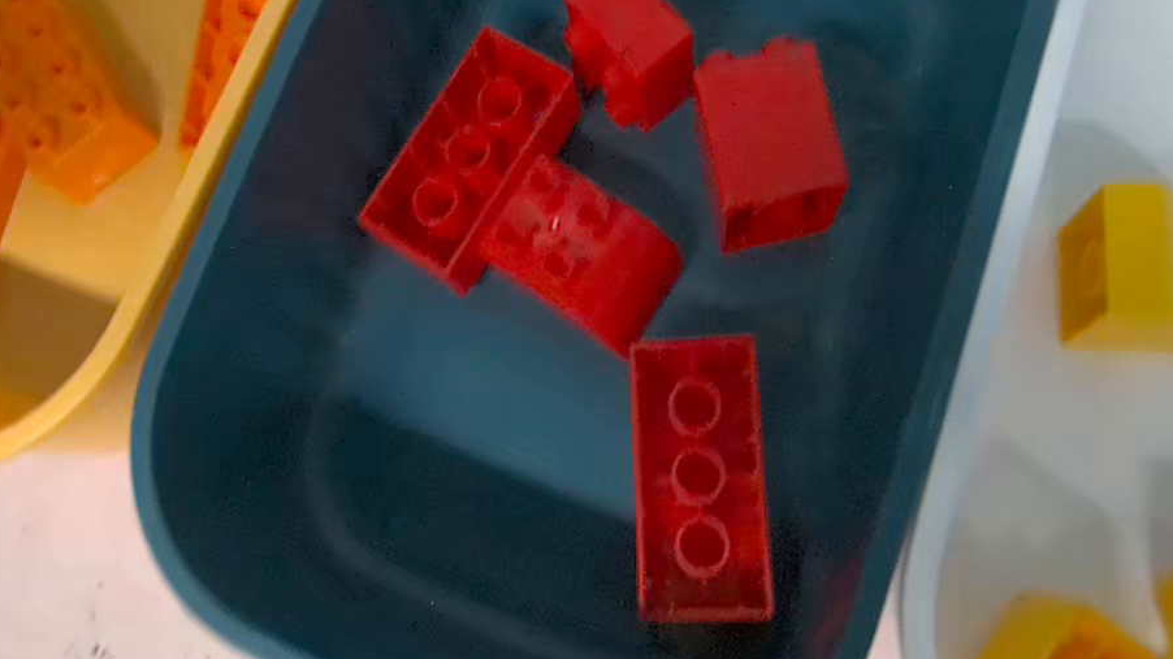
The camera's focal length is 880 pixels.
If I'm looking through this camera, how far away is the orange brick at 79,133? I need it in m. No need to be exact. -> Approximately 0.27 m
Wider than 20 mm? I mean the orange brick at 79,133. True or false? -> True
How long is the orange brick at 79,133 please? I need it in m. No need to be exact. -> Approximately 0.06 m
